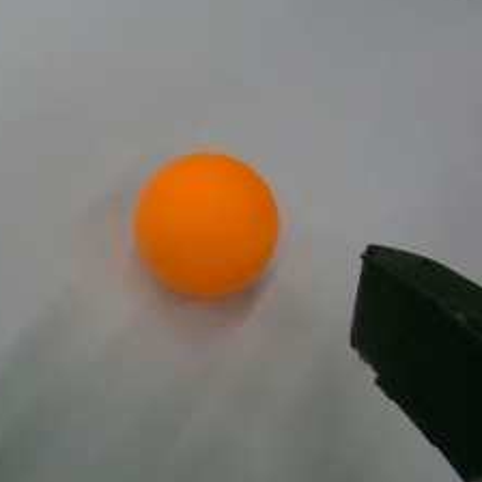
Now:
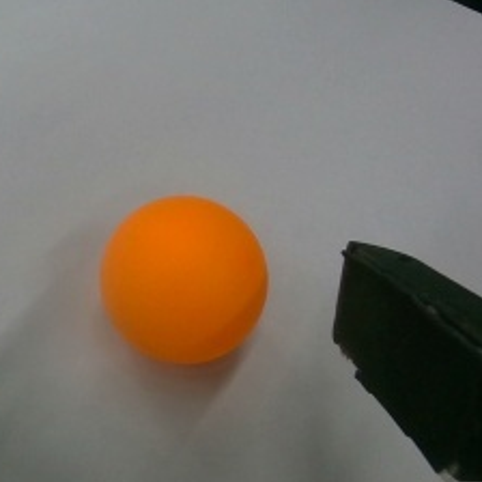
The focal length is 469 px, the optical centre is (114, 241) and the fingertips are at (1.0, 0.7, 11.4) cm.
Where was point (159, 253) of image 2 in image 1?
[186, 201]
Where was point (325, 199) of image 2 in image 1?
[332, 165]
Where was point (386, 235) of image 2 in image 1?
[388, 199]
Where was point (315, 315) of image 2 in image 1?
[322, 263]
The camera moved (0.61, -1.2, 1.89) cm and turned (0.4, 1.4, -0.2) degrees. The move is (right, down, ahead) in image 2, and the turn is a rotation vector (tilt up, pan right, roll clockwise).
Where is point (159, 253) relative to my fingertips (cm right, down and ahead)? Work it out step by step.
Match in image 1: (186, 201)
Lens distortion: small
With the camera's turn undone = (186, 201) rotated by (-0.4, -1.4, 0.2) degrees = (174, 205)
Parallax in y = 205 - 253 = -48 px
Pixels from centre = 205 - 241 = -36 px
Depth = (focal length * move down - pixels from centre * move ahead) / parallax = (469 * (-1.2) - (-36) * 1.89) / (-48) = (-562.8 - (-68.04)) / (-48) = -494.76 / (-48) = 10.3 cm
Right of the camera = (x - centre x) * depth / focal length = (159 - 114) * 10.3 / 469 = 1.0 cm
Down from the camera = (y - centre y) * depth / focal length = (253 - 241) * 10.3 / 469 = 0.3 cm
From the fingertips = (right, down, depth) - fingertips = (1.0, 0.3, 10.3) - (1.0, 0.7, 11.4) = (0.0, -0.4, -1.1) cm
Between the fingers? yes
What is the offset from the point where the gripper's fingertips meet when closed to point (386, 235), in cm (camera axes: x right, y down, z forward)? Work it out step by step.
Match in image 1: (388, 199)
Lens distortion: small
With the camera's turn undone = (388, 199) rotated by (-0.4, -1.4, 0.2) degrees = (373, 204)
Parallax in y = 204 - 235 = -31 px
Pixels from centre = 204 - 241 = -37 px
Depth = (focal length * move down - pixels from centre * move ahead) / parallax = (469 * (-1.2) - (-37) * 1.89) / (-31) = (-562.8 - (-69.93)) / (-31) = -492.87 / (-31) = 15.9 cm
Right of the camera = (x - centre x) * depth / focal length = (386 - 114) * 15.9 / 469 = 9.2 cm
Down from the camera = (y - centre y) * depth / focal length = (235 - 241) * 15.9 / 469 = -0.2 cm
From the fingertips = (right, down, depth) - fingertips = (9.2, -0.2, 15.9) - (1.0, 0.7, 11.4) = (8.2, -0.9, 4.5) cm
Between the fingers? no
